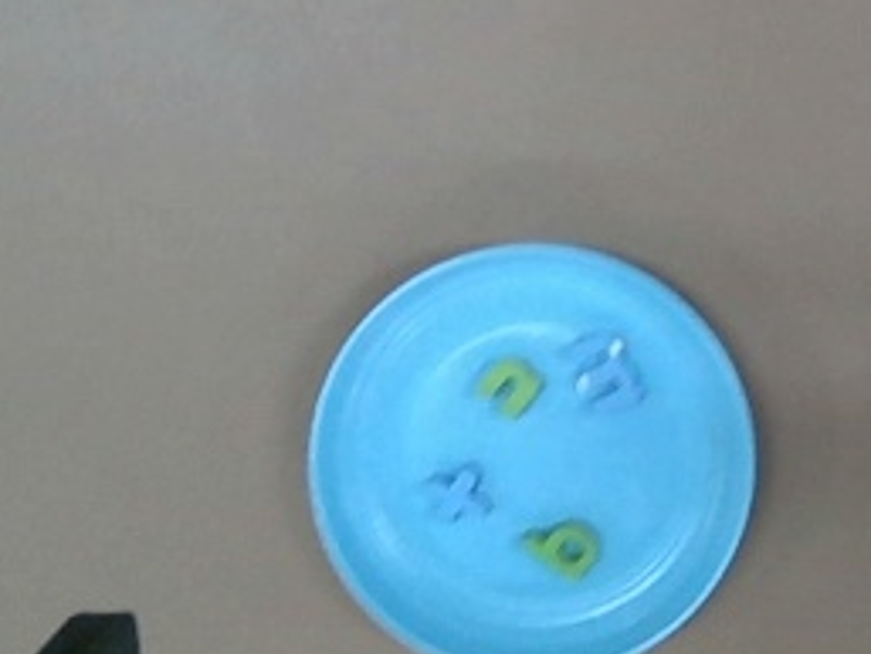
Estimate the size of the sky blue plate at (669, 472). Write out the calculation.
Real size: about 20.2 cm
Opposite edges: (376, 620), (690, 306)
Size in pixels = sqrt((690 - 376)^2 + (620 - 306)^2) = 444 px
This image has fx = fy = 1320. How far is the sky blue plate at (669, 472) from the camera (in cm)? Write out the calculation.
Depth = focal length * real size / size in pixels = 1320 * 20.2 / 444 = 60.1 cm
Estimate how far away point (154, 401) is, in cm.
61.5
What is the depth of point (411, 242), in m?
0.611
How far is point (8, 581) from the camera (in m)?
0.620
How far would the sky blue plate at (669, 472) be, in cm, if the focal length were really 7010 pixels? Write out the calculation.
Depth = focal length * real size / size in pixels = 7010 * 20.2 / 444 = 318.9 cm
